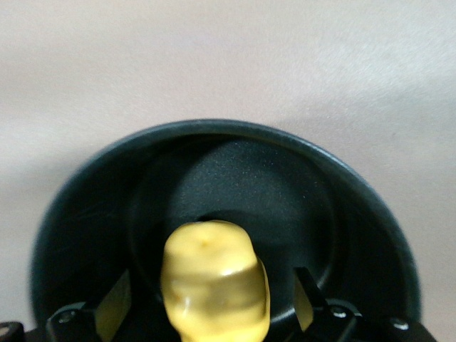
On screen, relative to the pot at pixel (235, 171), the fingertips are lower.
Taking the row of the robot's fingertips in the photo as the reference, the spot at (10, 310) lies below it.
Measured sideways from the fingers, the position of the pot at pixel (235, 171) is 1.5cm to the right.
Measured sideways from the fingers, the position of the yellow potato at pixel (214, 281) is 0.2cm to the right.
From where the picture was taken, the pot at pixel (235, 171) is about 18.5cm away.
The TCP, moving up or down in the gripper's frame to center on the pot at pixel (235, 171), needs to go 5.7cm up.
